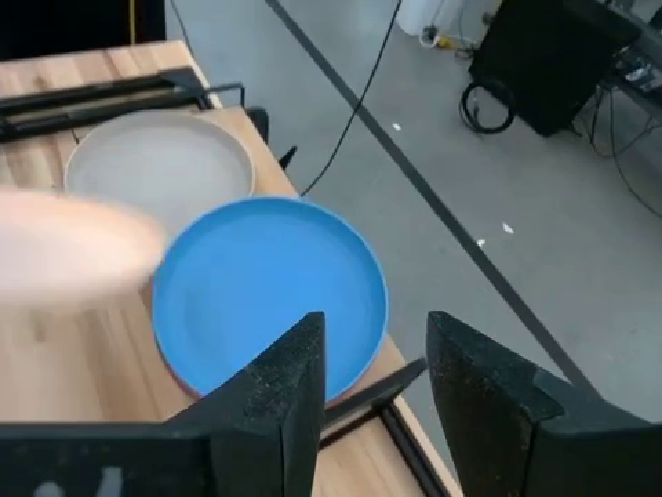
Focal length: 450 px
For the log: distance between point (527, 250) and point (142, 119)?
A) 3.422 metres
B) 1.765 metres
B) 1.765 metres
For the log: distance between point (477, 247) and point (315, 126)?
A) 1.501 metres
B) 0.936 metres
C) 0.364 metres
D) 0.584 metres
B) 0.936 metres
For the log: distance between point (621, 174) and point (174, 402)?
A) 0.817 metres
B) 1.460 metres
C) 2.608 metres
C) 2.608 metres
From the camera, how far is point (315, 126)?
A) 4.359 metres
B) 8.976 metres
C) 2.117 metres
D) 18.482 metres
C) 2.117 metres
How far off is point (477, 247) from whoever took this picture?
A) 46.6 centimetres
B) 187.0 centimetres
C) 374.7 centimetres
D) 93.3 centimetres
B) 187.0 centimetres
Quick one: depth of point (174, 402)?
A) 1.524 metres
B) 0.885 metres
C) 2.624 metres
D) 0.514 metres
D) 0.514 metres
